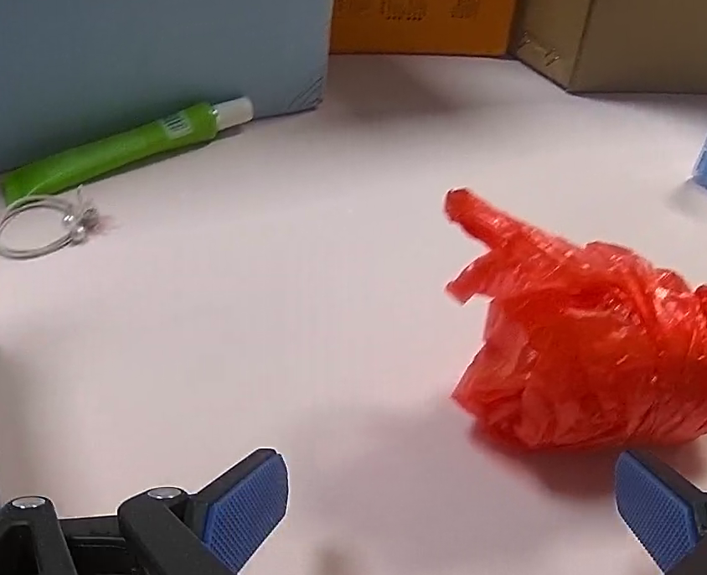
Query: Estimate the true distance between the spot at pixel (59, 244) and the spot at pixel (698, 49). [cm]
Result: Estimated: 56.1 centimetres.
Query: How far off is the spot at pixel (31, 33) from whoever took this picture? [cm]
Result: Around 29.7 centimetres.
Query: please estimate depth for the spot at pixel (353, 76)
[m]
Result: The depth is 0.474 metres.
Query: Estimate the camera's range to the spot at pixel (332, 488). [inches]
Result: Depth: 7.8 inches.
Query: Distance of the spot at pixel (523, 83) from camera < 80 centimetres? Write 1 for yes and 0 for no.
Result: 1
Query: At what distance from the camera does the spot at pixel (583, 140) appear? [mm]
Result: It's roughly 422 millimetres from the lens.
